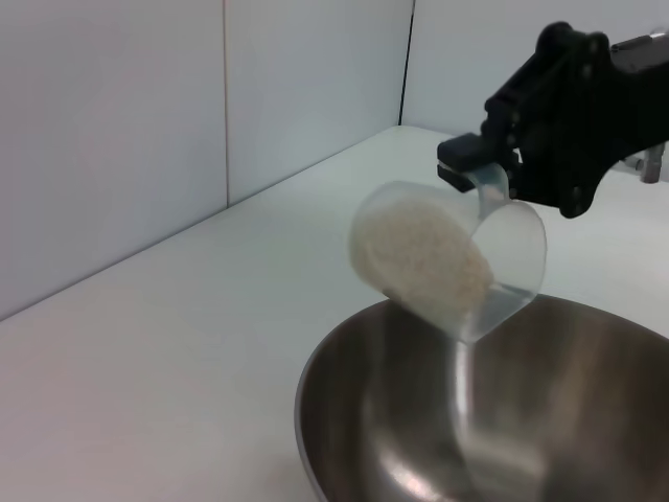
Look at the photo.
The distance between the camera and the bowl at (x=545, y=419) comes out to 38 centimetres.
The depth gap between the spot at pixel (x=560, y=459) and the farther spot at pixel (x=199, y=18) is 18 centimetres.
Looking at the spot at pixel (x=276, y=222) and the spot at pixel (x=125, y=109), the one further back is the spot at pixel (x=276, y=222).
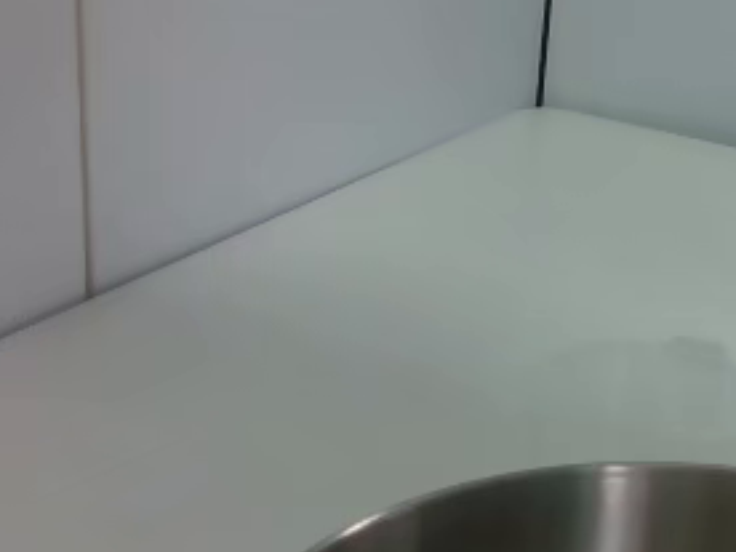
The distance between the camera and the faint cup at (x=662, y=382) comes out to 65 centimetres.
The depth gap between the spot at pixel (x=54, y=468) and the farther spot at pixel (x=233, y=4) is 16 centimetres.
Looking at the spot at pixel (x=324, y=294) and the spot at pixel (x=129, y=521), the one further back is the spot at pixel (x=324, y=294).
